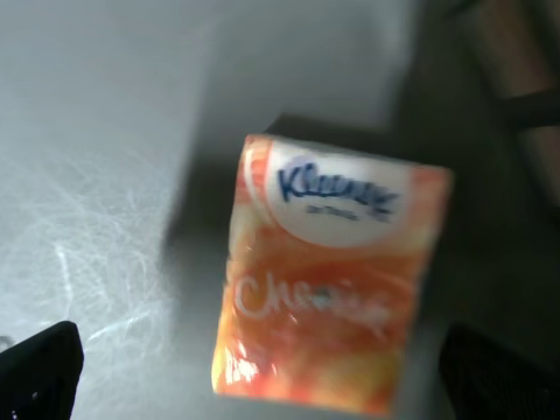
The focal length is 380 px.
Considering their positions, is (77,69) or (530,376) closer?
(530,376)

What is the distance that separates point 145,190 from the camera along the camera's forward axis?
124 mm

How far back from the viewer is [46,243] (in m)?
0.125

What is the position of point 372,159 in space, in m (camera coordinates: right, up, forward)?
(0.024, 0.013, 0.099)

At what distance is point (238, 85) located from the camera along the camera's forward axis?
0.121 meters

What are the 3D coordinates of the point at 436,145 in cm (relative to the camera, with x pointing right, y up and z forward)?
(5.2, 2.1, 12.9)

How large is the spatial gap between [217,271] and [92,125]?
63 millimetres

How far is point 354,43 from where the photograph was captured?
4.80 inches

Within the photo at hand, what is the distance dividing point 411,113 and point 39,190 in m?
0.127

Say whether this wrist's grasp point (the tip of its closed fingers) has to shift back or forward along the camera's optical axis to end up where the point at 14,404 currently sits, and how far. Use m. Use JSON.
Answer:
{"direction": "back", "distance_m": 0.023}

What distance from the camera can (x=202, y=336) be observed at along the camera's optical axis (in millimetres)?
132

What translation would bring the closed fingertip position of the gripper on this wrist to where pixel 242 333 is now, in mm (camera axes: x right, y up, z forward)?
(-4, 1, 6)

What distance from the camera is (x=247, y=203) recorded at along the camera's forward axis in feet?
0.324

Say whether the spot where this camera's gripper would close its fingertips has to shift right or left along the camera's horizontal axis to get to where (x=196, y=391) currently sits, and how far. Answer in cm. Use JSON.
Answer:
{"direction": "left", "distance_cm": 2.4}

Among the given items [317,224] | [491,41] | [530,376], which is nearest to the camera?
[530,376]

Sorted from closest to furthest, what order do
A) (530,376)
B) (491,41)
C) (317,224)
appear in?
(530,376) → (317,224) → (491,41)

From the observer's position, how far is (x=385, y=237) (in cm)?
10.0

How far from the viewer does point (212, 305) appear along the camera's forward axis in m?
0.131

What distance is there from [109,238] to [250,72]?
0.073 m

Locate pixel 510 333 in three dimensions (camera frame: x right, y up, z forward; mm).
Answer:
(81, -44, 138)

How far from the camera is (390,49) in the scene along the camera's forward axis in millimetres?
123

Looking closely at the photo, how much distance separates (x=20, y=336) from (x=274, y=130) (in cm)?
11.6

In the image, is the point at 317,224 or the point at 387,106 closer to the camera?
the point at 317,224

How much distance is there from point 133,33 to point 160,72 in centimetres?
1.4

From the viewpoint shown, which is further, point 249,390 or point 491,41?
point 491,41

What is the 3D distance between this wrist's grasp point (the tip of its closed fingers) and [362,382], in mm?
33

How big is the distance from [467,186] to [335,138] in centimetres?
4.8
